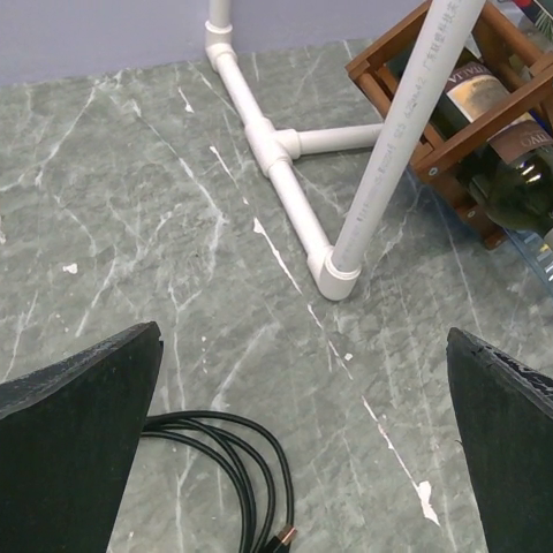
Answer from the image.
[request] Assuming the camera doesn't move, which way should the white pipe post located at 457,28 be pushed sideways so it sits in the horizontal centre of the image?
(1) right (2) left
[reply] (2)
[request] Look at the dark bottle located at 515,173. Is the white pipe post located at 457,28 closer to the camera than that, or farther?
(1) farther (2) closer
[reply] (2)
[request] Would moving the dark bottle located at 515,173 left or right bring it to the horizontal centre of the image?
(1) right (2) left
[reply] (2)
[request] Please state how far the brown wooden wine rack located at 538,95 has to travel left/right, up/down and forward/back, in directions relative to the camera, to get to the dark bottle located at 515,173.
(1) left by 8mm, then up by 51mm, then forward by 23mm (2) left by 8mm, then down by 51mm, then forward by 23mm
[reply] (2)
[request] Regarding the picture, is the white pipe post located at 457,28 down or up from the dark bottle located at 515,173?
(1) down (2) up
[reply] (2)
